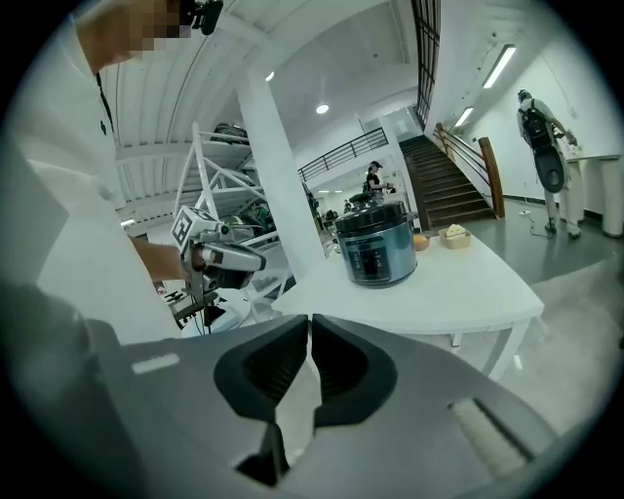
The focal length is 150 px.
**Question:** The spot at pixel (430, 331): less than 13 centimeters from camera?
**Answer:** nope

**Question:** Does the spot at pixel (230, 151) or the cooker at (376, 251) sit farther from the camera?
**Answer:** The spot at pixel (230, 151) is the farther one.

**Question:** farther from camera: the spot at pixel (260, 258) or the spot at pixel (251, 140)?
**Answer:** It would be the spot at pixel (251, 140).

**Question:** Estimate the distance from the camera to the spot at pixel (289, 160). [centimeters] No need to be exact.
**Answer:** 115 centimeters from the camera.

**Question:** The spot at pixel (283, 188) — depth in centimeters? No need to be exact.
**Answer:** It's about 111 centimeters away.

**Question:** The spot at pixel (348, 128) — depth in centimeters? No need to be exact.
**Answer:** 565 centimeters from the camera.

